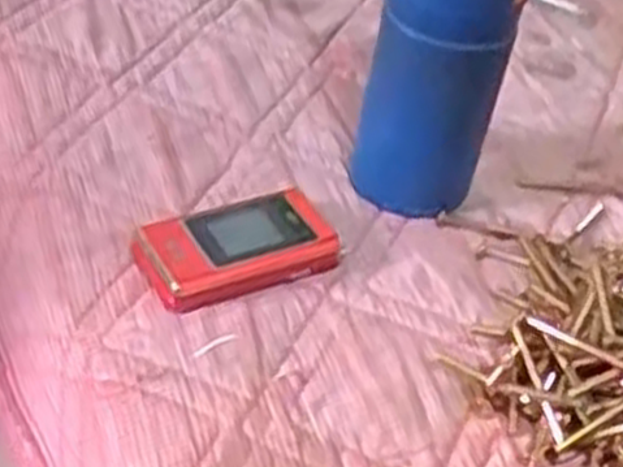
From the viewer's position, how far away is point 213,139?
64.2cm

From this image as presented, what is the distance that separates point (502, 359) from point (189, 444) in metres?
0.16

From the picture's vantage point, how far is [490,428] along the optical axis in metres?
0.49

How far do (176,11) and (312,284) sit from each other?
29.5 cm

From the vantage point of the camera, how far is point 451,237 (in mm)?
604

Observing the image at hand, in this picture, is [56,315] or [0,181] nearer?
[56,315]

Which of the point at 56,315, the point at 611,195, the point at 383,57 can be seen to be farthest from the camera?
the point at 611,195

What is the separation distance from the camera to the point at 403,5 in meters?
0.55

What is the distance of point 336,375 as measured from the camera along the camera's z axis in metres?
0.50

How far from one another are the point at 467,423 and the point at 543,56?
37.1 centimetres

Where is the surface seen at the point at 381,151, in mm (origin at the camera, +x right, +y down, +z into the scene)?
(41, -47, 605)

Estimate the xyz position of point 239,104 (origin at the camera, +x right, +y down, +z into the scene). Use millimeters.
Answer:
(-46, -83, 673)

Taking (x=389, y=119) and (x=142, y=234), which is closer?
(x=142, y=234)

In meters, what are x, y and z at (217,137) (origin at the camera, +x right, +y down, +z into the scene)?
(-0.058, -0.060, 0.647)

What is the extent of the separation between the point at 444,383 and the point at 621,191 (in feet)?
0.74

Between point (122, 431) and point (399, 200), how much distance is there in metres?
0.23

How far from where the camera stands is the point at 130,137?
0.62m

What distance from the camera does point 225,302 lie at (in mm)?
530

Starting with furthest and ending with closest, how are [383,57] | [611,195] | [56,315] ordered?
[611,195]
[383,57]
[56,315]

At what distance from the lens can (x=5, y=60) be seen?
679 mm

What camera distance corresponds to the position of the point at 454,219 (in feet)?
2.02

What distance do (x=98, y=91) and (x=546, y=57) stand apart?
0.33 meters

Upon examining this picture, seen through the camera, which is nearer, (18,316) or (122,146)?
(18,316)
